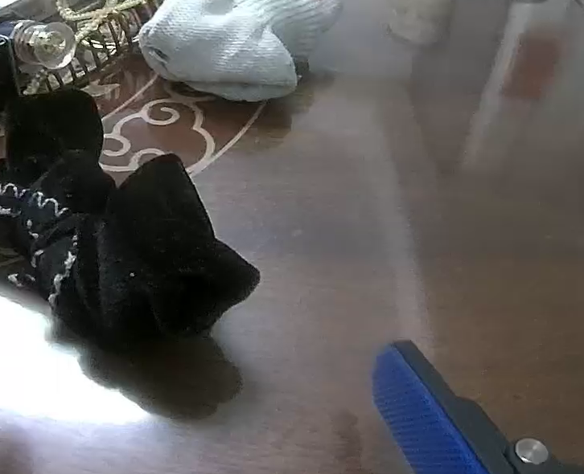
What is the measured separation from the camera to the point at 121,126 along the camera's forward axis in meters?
0.20

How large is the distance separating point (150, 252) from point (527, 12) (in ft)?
1.25

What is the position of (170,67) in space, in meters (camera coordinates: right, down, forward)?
(-0.050, -0.074, 0.201)

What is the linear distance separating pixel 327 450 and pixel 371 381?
0.03 m

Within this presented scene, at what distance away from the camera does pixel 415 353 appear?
0.11 metres

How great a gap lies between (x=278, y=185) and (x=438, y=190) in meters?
0.07

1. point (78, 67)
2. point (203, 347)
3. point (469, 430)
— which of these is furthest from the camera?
point (78, 67)

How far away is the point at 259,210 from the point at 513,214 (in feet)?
0.35

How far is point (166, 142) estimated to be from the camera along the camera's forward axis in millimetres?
196

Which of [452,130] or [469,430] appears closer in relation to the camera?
[469,430]

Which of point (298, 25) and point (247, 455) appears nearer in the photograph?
point (247, 455)

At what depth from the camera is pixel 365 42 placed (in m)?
0.27

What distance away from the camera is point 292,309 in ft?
0.51

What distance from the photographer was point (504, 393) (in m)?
0.14

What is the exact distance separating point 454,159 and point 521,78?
0.11m

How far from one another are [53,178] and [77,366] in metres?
0.06

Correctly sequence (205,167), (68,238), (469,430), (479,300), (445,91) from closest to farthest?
(469,430)
(68,238)
(479,300)
(205,167)
(445,91)

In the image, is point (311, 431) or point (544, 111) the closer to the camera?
point (311, 431)

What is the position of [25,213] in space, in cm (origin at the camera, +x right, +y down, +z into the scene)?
(-7.0, -0.6, 11.9)

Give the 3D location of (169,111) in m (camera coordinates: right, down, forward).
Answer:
(-0.053, -0.055, 0.209)

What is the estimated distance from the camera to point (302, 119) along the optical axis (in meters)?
0.22

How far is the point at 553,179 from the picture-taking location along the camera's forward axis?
21.3cm

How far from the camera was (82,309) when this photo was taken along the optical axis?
114 millimetres
